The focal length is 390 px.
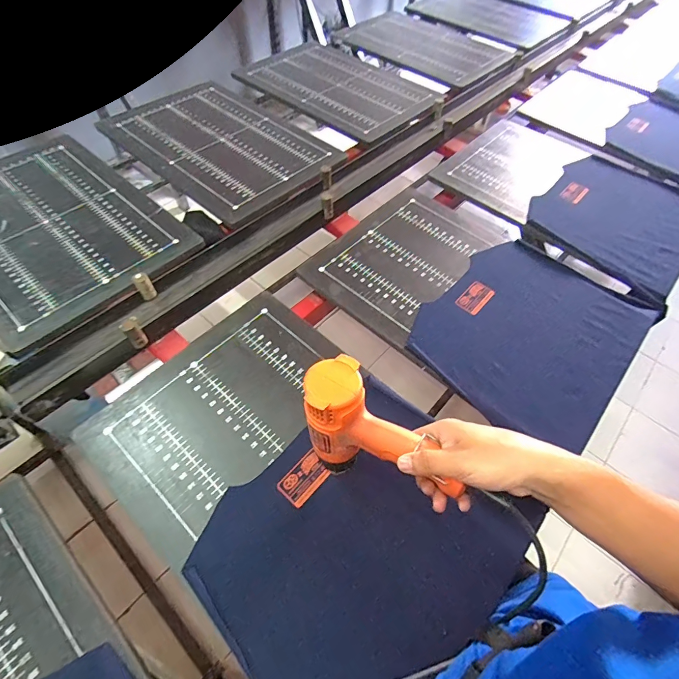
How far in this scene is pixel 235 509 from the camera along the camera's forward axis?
54.5 centimetres

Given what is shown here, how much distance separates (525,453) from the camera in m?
0.33

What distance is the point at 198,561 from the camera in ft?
1.64

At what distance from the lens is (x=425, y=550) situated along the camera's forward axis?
56.6cm

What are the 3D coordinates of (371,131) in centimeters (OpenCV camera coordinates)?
(9.6, -62.0, 115.6)

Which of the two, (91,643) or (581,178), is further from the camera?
(581,178)

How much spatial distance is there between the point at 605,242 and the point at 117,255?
108.6cm

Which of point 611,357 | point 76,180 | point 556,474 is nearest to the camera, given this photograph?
point 556,474

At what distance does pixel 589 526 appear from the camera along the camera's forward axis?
335mm

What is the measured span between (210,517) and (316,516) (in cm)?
14.8

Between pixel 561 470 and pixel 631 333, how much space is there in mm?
601

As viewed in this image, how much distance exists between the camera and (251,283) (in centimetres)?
200.8

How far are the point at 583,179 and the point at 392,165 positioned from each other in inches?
20.42

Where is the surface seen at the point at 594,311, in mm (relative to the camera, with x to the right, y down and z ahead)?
(514, -56, 782)

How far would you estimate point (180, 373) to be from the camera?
26.02 inches

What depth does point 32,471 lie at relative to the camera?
130.9 cm

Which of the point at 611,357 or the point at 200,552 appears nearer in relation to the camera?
the point at 200,552

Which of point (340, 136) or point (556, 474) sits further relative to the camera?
point (340, 136)

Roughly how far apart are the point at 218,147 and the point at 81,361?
0.71 m

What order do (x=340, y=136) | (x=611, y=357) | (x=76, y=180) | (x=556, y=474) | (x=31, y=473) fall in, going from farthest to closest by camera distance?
(x=31, y=473), (x=340, y=136), (x=76, y=180), (x=611, y=357), (x=556, y=474)

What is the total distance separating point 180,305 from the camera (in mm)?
762

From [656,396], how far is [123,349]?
82.37 inches

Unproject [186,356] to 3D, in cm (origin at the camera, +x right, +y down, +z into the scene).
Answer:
(-27.0, 2.9, 68.4)
